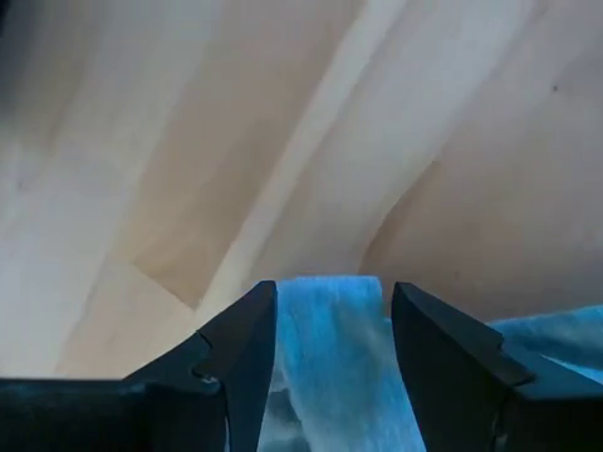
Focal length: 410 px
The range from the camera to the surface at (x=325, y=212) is 14.1 cm.
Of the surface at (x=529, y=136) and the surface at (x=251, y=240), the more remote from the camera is the surface at (x=251, y=240).
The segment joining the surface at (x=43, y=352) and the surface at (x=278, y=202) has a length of 13.6 cm.
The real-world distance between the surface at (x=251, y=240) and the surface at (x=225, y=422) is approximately 9.4 cm.
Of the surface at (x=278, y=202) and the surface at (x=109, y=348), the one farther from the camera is the surface at (x=109, y=348).
